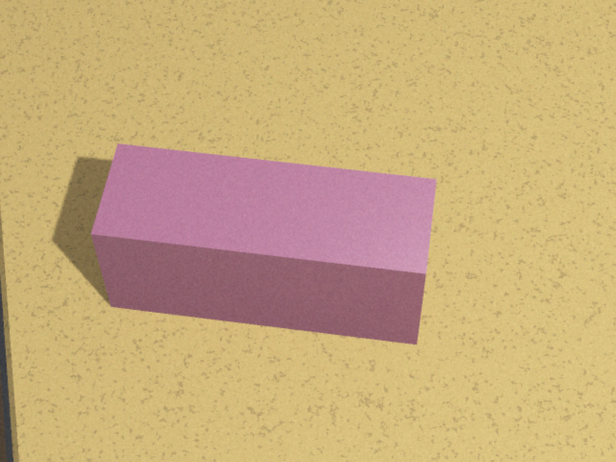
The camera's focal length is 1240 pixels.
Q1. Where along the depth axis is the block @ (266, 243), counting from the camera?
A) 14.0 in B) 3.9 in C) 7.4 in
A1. A) 14.0 in

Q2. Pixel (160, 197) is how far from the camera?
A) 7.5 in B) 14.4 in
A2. B) 14.4 in

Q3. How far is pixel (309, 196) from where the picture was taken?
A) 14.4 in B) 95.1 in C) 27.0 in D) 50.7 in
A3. A) 14.4 in

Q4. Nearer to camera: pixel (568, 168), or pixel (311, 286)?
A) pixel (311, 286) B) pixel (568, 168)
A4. A) pixel (311, 286)

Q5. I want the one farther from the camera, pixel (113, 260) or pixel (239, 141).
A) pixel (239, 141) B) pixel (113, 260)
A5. A) pixel (239, 141)

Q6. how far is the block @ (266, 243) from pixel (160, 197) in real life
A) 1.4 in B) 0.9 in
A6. A) 1.4 in

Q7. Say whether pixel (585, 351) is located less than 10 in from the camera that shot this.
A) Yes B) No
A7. B) No

